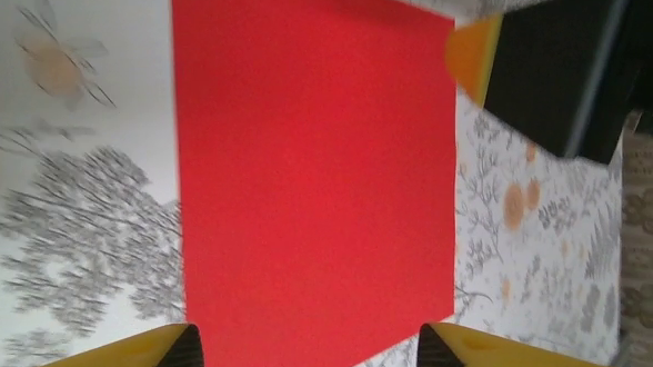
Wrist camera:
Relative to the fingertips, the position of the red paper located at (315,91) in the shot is higher.
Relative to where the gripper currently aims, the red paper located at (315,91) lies 0.4 cm right and 2.3 cm up.
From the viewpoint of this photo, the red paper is 20.1 cm away.
